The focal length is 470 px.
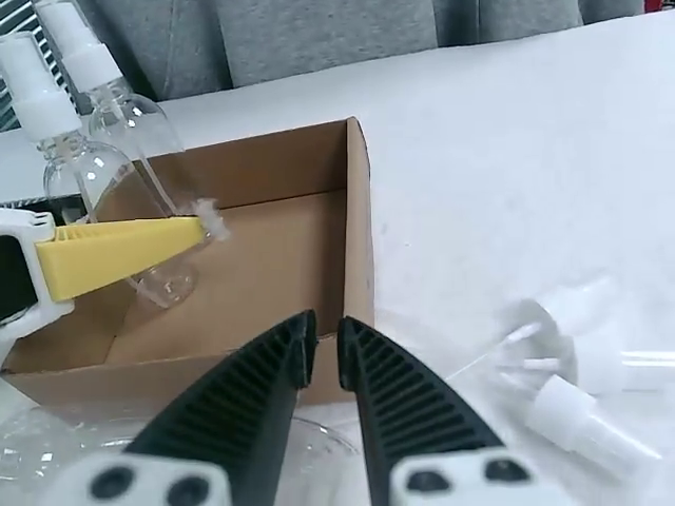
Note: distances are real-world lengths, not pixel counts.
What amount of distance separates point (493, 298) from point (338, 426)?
0.333 feet

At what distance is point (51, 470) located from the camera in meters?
0.228

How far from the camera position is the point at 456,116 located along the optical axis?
0.362 metres

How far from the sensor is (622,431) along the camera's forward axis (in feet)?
0.601

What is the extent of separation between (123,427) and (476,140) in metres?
0.279

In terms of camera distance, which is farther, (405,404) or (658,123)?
(658,123)

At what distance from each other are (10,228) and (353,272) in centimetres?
12.8

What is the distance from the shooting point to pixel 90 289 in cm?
19.4

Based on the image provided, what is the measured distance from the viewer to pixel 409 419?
0.092 meters

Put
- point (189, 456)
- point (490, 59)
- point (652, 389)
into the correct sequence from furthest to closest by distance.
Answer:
point (490, 59) > point (652, 389) > point (189, 456)

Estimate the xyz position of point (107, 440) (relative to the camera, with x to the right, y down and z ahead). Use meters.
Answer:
(-0.117, 0.090, 0.230)

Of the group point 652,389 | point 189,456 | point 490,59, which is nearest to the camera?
point 189,456

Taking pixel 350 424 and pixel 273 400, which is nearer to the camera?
pixel 273 400

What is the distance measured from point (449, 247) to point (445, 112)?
0.467ft

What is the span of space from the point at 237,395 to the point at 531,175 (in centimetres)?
25.9

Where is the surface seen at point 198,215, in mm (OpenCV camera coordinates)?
(-97, -24, 307)

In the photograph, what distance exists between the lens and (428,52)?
0.435 metres

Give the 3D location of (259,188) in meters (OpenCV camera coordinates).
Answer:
(-0.059, -0.044, 0.318)

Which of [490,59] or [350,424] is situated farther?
[490,59]

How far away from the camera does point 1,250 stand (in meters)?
0.173

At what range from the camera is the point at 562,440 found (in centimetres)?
18.9

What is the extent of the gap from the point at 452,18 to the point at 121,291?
1.167ft

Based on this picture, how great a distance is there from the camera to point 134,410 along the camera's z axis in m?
0.215
